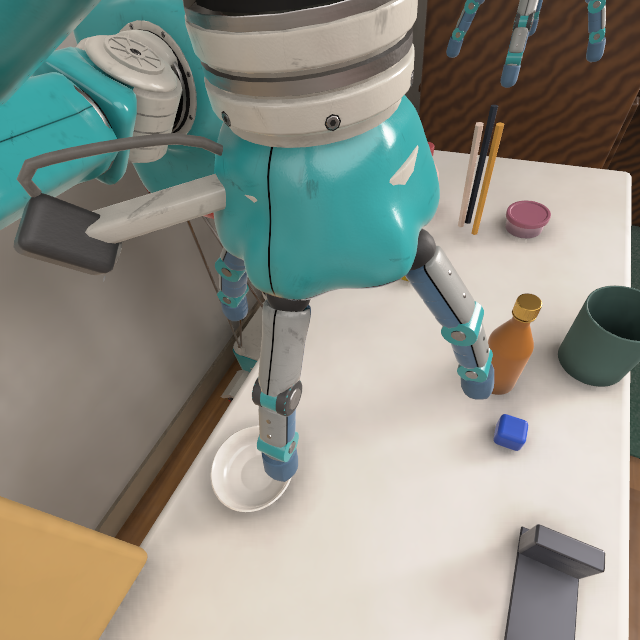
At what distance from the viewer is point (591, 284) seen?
2.123 feet

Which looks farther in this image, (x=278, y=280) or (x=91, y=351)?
(x=91, y=351)

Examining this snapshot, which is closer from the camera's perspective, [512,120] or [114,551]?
[114,551]

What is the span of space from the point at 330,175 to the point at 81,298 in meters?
0.94

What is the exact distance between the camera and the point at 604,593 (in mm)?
401

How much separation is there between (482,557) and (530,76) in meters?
1.09

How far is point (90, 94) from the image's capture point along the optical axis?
34.1 cm

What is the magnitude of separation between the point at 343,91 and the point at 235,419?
0.53 meters

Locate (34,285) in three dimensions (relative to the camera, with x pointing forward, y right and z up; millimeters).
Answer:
(779, -566, 68)

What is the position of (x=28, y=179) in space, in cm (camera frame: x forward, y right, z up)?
(10.9, -8.1, 3.9)

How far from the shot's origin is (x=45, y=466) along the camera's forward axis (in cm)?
91.0

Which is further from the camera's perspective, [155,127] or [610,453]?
[610,453]

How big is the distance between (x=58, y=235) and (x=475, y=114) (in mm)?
1239

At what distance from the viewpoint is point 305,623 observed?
0.41 meters

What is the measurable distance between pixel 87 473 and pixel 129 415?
0.559 feet

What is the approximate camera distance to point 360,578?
0.43 m

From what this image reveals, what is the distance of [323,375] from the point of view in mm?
600

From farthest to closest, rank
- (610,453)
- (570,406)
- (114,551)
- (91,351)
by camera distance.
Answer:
(91,351) → (570,406) → (610,453) → (114,551)

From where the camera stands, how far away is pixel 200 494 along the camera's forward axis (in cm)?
51.0

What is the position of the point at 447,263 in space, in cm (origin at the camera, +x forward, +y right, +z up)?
(15.0, 4.9, 2.2)

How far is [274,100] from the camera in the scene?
0.10m

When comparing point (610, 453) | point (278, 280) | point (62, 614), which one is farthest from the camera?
point (610, 453)

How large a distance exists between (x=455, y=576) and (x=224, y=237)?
0.46 meters
